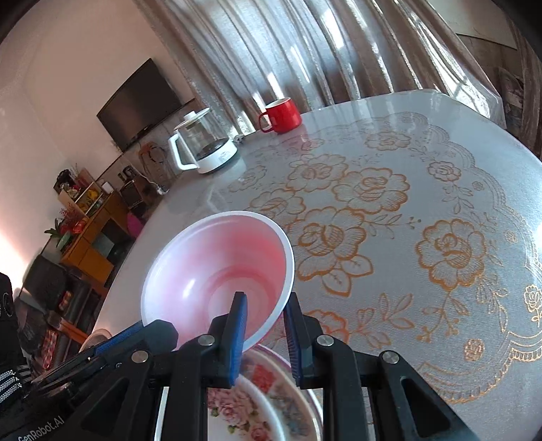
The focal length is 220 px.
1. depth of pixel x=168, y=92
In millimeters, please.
1556
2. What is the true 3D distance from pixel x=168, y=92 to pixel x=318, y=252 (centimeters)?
201.6
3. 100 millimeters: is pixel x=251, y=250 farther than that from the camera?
Yes
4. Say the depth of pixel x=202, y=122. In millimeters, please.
520
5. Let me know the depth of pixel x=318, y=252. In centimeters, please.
24.2
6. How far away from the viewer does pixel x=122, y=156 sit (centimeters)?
203.4
